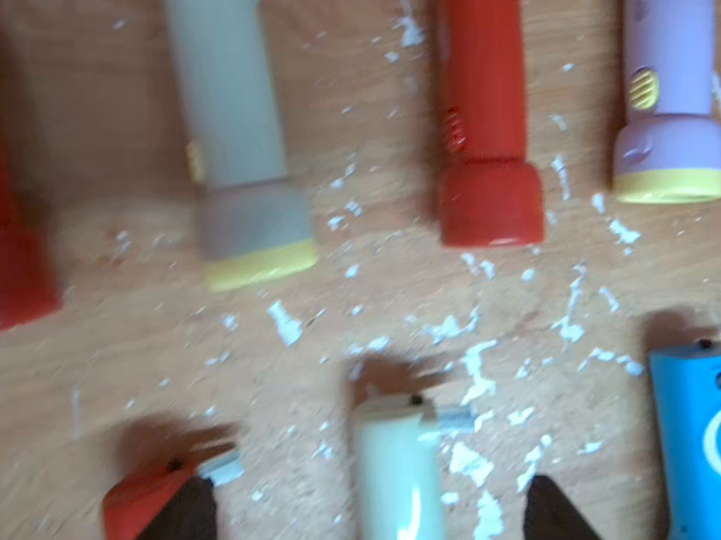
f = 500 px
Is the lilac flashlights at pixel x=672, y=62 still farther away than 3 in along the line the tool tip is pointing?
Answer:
Yes
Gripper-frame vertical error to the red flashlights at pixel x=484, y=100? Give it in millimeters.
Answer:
The up/down offset of the red flashlights at pixel x=484, y=100 from the tool axis, in the gripper's own frame, is 36 mm up.
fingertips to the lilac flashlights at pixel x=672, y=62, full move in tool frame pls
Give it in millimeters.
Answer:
It's 141 mm to the right, 46 mm up and 171 mm forward.
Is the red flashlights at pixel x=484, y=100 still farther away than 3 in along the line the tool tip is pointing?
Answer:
Yes
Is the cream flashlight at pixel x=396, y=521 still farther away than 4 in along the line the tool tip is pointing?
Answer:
No
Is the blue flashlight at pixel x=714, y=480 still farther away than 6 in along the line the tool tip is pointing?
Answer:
No
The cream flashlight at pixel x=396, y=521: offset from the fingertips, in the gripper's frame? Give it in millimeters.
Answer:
The hand-frame displacement from the fingertips to the cream flashlight at pixel x=396, y=521 is 12 mm to the right, 108 mm down and 67 mm forward.
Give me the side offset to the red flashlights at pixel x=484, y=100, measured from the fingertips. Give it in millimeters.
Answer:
Something like 50 mm to the right.
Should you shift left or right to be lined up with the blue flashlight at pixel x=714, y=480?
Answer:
Should be right.
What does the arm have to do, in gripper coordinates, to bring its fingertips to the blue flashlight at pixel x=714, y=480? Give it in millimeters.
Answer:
The TCP reaches the blue flashlight at pixel x=714, y=480 after a tool-frame translation of 161 mm to the right, 117 mm down and 91 mm forward.
